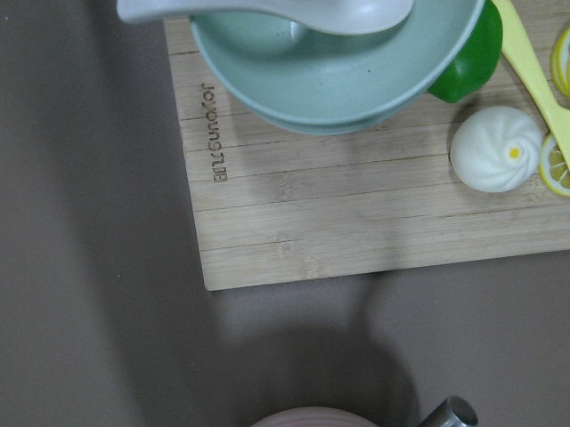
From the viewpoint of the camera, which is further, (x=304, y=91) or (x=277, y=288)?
(x=277, y=288)

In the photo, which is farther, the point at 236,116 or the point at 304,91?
the point at 236,116

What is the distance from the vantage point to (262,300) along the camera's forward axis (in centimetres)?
33.8

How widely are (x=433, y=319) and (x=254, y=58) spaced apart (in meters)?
0.25

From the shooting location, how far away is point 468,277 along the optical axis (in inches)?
13.31

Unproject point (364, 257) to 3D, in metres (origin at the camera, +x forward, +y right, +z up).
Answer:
(0.319, 0.061, -0.035)

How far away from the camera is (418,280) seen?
1.108ft

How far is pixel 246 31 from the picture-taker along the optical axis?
230 millimetres

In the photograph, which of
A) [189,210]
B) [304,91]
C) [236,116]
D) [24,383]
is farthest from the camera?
[24,383]

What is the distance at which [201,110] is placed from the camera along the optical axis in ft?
0.97

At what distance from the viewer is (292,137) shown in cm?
30.0

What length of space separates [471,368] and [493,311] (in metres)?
0.05

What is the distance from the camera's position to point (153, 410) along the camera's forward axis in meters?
0.35

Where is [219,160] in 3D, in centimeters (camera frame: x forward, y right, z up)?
(30.2, -4.9, 3.8)

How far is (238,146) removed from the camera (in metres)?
0.30

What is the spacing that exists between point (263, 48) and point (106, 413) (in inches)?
12.79

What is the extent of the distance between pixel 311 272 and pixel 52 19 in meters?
0.27

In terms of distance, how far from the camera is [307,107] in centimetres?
21.6

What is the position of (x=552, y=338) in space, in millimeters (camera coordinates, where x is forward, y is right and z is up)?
(350, 227, -108)

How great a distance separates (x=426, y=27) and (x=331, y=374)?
0.28 m

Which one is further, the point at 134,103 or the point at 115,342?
the point at 115,342

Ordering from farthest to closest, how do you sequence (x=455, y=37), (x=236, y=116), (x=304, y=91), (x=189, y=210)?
(x=189, y=210), (x=236, y=116), (x=304, y=91), (x=455, y=37)

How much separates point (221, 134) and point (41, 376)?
0.26 meters
